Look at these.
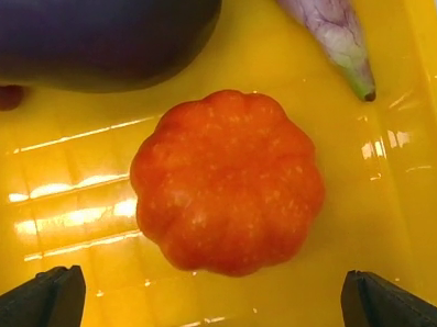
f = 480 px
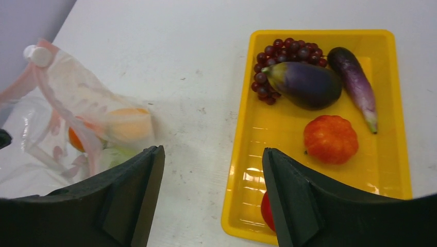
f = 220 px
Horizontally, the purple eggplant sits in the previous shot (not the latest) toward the left.
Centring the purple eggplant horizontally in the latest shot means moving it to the left.
